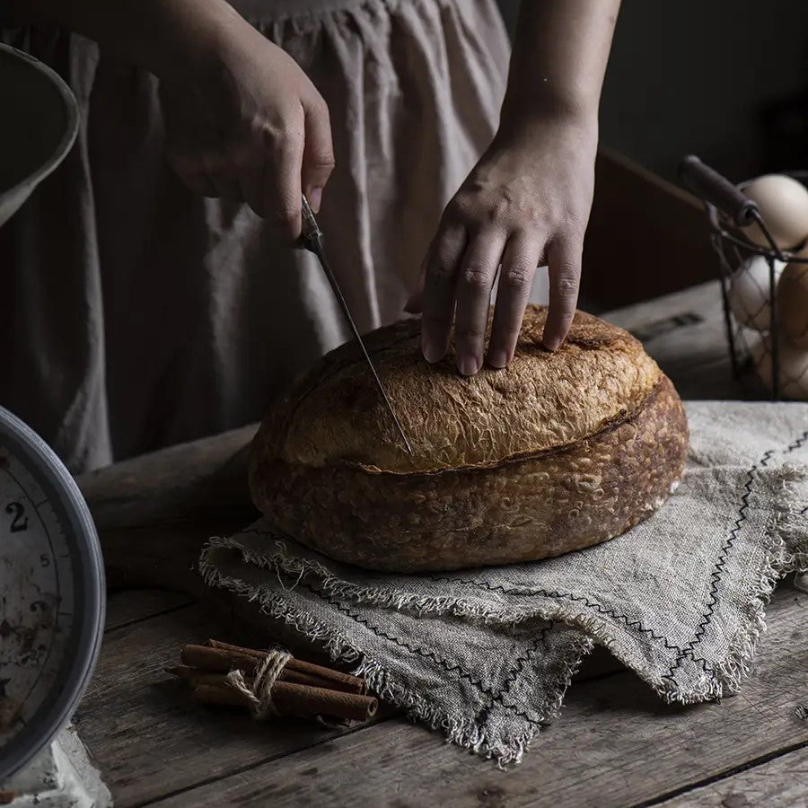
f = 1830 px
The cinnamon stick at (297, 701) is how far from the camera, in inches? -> It's roughly 36.1 in from the lens.
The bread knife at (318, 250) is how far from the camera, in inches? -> It's roughly 39.1 in from the lens.
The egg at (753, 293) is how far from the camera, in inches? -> It's roughly 46.8 in from the lens.
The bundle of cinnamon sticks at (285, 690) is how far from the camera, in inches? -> It's roughly 36.2 in from the lens.
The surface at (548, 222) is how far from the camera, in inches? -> It's roughly 38.8 in from the lens.
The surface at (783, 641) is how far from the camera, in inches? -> It's roughly 37.5 in from the lens.
